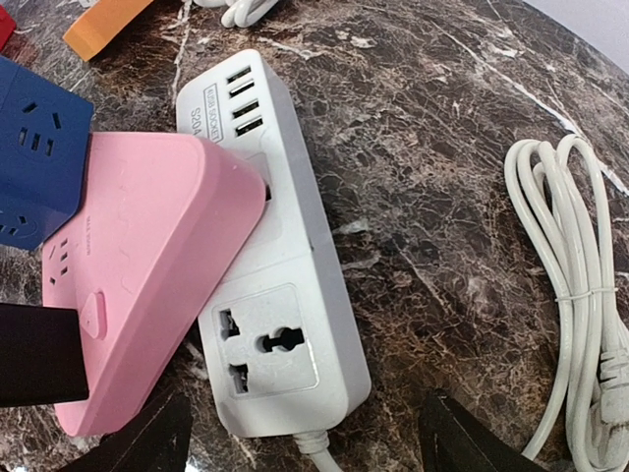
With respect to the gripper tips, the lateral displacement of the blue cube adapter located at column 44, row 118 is 11 centimeters to the left.
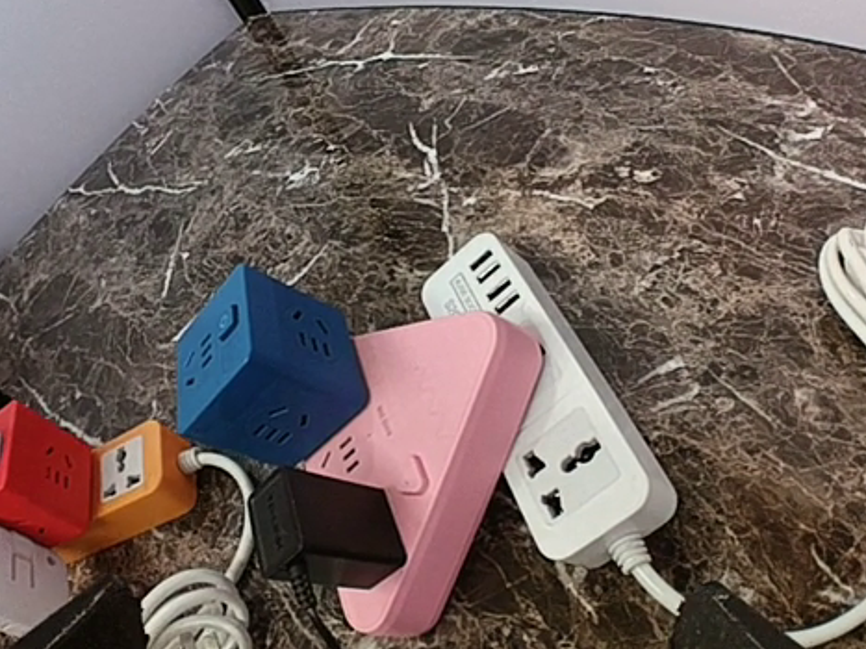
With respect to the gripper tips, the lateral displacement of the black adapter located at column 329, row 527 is 3 centimeters to the left.
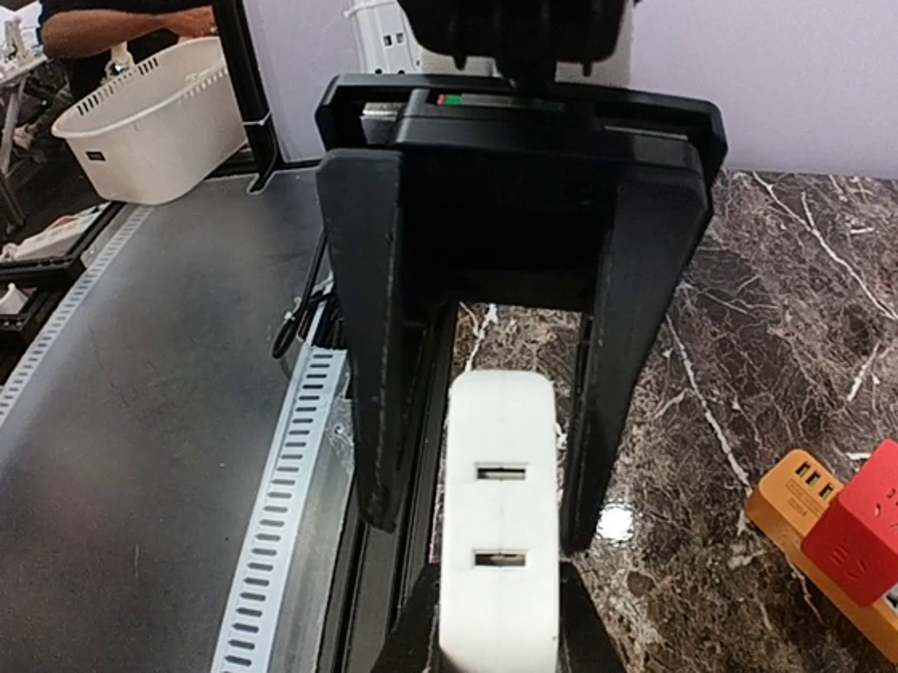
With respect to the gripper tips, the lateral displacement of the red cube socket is 19 centimeters to the right.
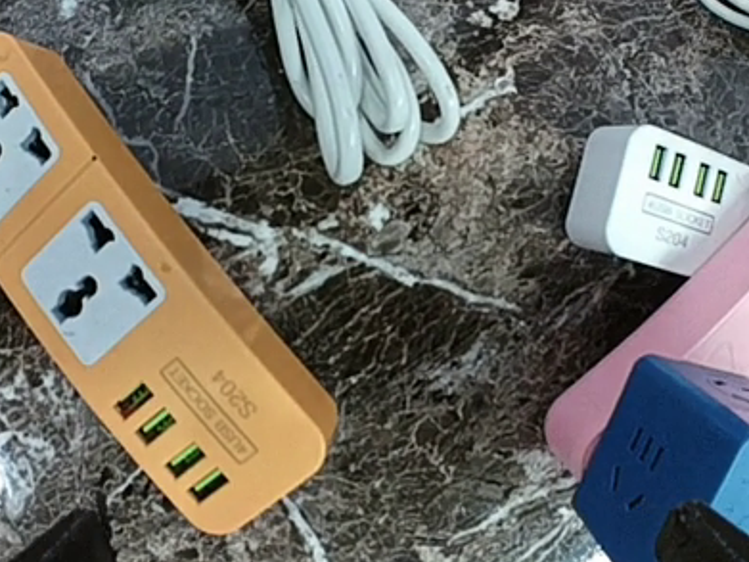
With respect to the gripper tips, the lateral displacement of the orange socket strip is 7 centimeters to the left.
